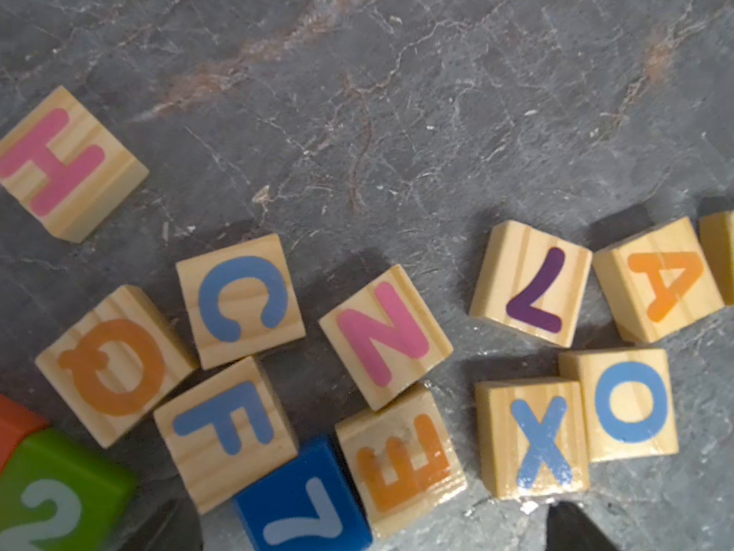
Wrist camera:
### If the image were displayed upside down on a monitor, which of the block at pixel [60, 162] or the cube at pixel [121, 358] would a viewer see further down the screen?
the block

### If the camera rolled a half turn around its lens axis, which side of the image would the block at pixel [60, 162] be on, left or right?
right

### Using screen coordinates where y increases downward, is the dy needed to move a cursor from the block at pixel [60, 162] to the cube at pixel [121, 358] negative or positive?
positive

